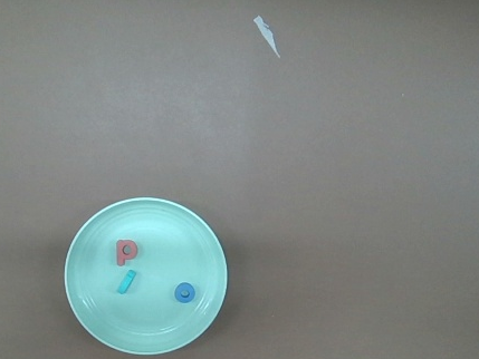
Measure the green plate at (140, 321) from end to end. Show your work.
Real size ~ 19.6 cm
Opposite edges: (65, 275), (226, 275)
Size in pixels = 226 - 65 = 161 px
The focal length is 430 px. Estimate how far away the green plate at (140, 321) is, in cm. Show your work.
Depth = focal length * real size / size in pixels = 430 * 19.6 / 161 = 52.3 cm
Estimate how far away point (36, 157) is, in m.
0.527
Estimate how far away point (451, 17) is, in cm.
51.5
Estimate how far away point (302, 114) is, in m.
0.528
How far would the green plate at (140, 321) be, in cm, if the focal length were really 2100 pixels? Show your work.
Depth = focal length * real size / size in pixels = 2100 * 19.6 / 161 = 255.7 cm
